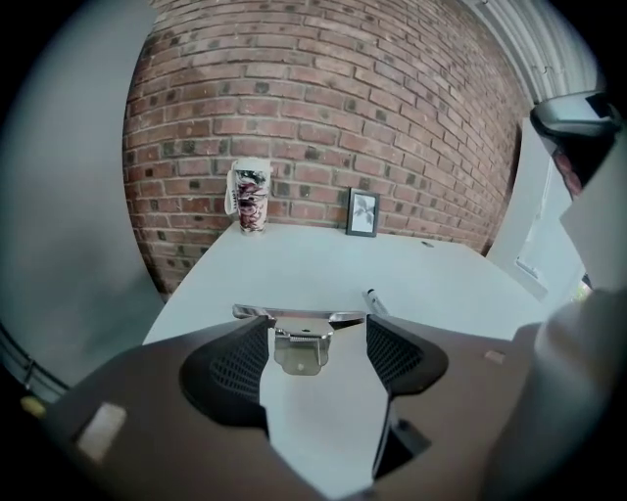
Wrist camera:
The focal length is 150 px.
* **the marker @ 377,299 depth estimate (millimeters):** 211
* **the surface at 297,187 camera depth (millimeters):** 422
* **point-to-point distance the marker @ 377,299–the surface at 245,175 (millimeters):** 344
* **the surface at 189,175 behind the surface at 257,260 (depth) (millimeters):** 61
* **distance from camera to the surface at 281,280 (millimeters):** 238
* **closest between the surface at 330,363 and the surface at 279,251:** surface at 330,363
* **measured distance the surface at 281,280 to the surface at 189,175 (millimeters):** 429
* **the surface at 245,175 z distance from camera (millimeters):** 279
